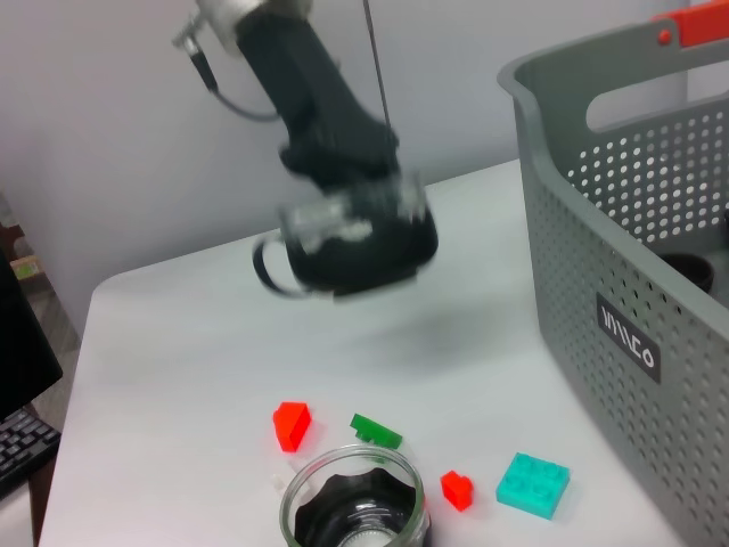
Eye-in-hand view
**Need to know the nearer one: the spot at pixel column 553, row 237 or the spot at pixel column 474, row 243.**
The spot at pixel column 553, row 237.

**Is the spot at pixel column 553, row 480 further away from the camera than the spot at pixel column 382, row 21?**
No.

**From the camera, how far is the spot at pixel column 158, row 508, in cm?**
44.4 centimeters.

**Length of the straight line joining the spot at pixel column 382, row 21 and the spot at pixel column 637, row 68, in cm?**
30.6 centimeters.

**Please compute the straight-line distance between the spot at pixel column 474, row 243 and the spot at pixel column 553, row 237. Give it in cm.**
23.9 centimeters.

